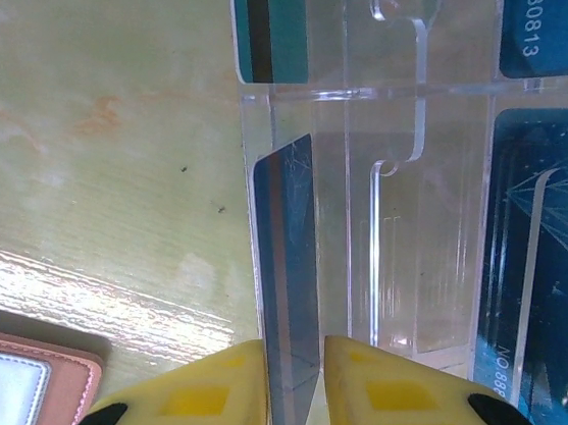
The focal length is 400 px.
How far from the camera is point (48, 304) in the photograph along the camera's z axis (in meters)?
0.127

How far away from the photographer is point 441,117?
0.114 meters

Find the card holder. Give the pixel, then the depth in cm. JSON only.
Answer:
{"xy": [21, 377], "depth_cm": 12.8}

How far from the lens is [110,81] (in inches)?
4.38

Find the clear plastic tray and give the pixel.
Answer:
(419, 262)

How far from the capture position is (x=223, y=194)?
0.125 metres

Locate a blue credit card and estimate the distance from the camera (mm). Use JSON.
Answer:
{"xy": [285, 262], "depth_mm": 92}

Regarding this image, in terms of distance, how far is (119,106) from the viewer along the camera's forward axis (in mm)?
113

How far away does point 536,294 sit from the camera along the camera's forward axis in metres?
0.083

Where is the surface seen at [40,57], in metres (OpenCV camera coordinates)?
(-0.067, -0.042, 0.107)

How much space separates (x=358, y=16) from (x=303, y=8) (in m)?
0.016

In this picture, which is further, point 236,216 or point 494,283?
point 236,216

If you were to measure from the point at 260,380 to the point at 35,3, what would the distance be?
11.0 cm

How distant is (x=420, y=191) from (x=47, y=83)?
4.47 inches

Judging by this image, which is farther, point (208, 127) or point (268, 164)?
point (208, 127)

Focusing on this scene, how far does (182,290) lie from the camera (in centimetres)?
13.2

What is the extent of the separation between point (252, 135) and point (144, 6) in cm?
4.6

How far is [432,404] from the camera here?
0.065 meters

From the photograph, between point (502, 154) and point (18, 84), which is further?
point (18, 84)

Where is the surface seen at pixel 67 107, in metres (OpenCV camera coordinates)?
(-0.061, -0.030, 0.111)
